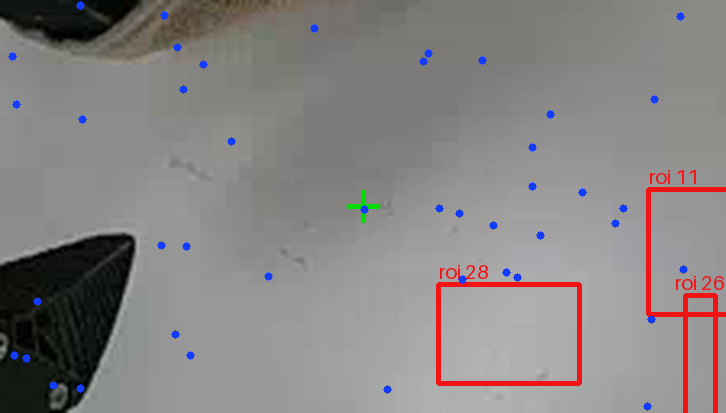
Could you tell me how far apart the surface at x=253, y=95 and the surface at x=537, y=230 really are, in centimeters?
It's about 11.4 centimeters.
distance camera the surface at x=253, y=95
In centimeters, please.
23.1 centimeters.
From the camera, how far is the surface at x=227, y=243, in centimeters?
About 25.1 centimeters from the camera.
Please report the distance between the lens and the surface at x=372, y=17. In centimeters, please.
22.4 centimeters or so.
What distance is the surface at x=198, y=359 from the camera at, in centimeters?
The surface at x=198, y=359 sits about 26.9 centimeters away.
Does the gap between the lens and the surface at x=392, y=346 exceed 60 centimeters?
no
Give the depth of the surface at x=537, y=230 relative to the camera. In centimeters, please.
The surface at x=537, y=230 sits about 26.0 centimeters away.
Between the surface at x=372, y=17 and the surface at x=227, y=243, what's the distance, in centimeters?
Around 9.4 centimeters.
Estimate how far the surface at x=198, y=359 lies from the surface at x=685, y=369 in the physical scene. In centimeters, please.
That's roughly 19.6 centimeters.
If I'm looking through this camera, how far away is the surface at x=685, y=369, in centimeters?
Roughly 29.2 centimeters.
